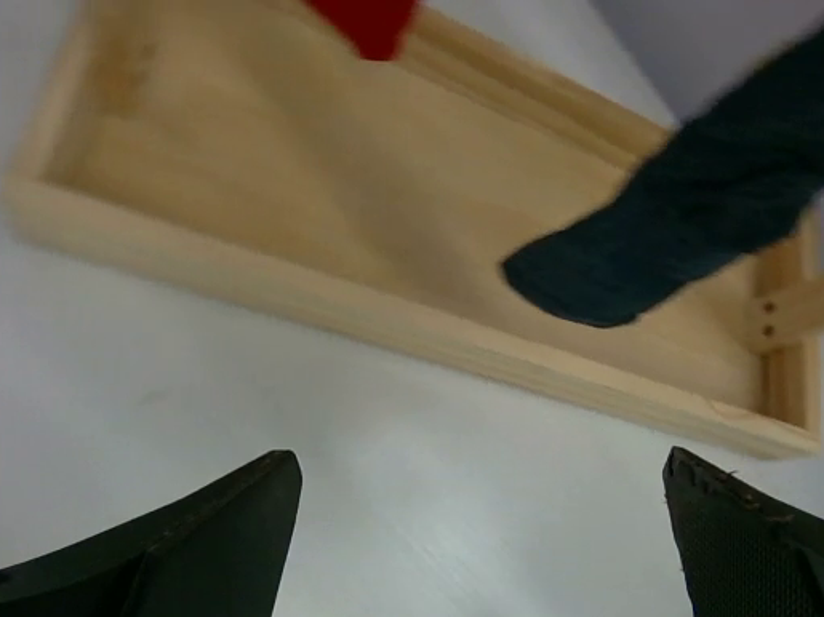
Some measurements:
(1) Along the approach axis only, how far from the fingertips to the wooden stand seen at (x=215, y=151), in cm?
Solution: about 28.2 centimeters
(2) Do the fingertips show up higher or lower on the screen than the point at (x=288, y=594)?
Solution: higher
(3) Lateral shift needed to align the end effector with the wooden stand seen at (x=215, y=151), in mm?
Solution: 165 millimeters to the left
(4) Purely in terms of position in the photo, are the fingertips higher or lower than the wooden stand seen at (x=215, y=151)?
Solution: lower
